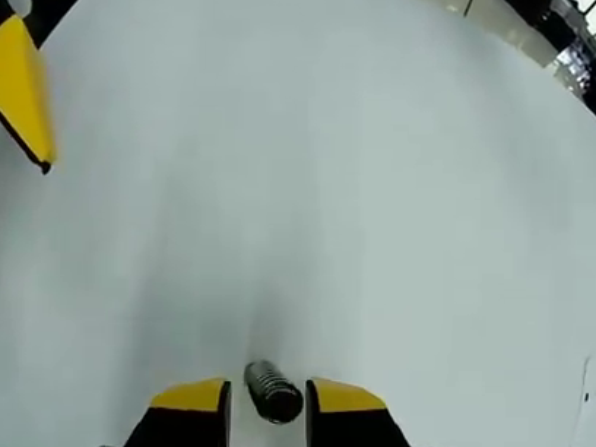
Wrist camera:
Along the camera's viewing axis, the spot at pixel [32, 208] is 13.3cm out.
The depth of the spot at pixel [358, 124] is 20.1cm.
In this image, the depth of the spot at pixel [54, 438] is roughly 9.5cm.
